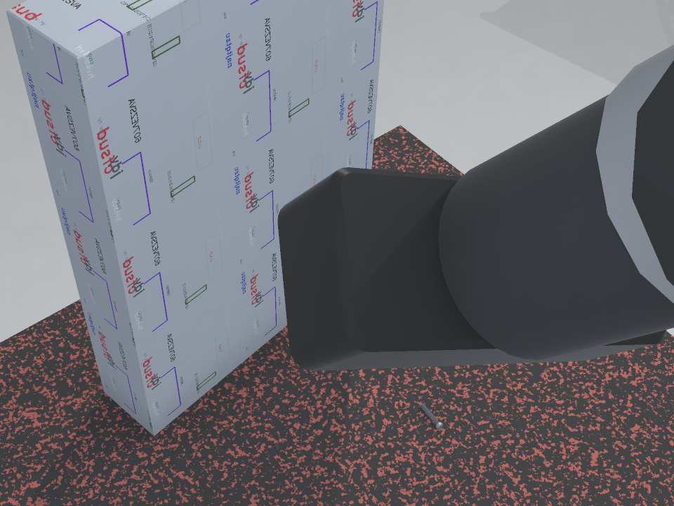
Which is closer to the camera if you compare the surface at <391, 53> and the surface at <530, 235>?
=> surface at <530, 235>
What's the z-distance of the box at pixel <189, 167> from the camera (cm)?
=> 51.3
Looking from the camera, how much further away is the surface at <7, 48> than the surface at <203, 358> (cm)?
=> 147.2
